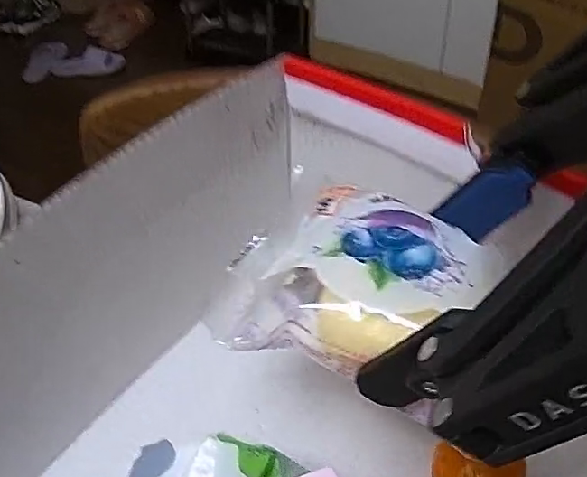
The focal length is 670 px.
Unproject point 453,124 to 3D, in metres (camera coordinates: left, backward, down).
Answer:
(-0.061, -0.257, -0.046)

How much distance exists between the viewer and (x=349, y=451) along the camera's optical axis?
27.1 centimetres

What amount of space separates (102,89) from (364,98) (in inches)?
74.57

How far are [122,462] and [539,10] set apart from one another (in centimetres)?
149.8

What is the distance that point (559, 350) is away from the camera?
0.122m

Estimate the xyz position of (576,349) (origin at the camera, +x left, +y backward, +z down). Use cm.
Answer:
(-4.9, -10.9, 1.7)

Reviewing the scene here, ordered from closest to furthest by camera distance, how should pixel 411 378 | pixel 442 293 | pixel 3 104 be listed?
pixel 411 378
pixel 442 293
pixel 3 104

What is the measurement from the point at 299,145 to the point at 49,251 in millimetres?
135

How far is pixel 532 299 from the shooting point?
0.140m

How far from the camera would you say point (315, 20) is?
2012mm

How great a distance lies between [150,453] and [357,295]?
0.096 m

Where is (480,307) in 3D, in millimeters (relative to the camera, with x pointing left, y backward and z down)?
(-43, -151, 15)

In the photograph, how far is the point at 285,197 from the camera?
34.2 cm

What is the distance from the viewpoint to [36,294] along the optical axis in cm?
22.7

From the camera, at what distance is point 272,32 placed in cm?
205.6

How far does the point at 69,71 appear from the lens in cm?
209.6

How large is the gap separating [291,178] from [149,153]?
10.0 cm

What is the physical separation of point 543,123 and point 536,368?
0.096 m

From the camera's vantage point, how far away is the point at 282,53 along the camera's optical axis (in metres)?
2.081

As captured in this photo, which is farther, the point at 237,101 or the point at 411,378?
the point at 237,101

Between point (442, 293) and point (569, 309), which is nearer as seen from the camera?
point (569, 309)

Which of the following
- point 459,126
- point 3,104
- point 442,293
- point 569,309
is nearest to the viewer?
point 569,309

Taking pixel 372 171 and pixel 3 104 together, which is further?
pixel 3 104
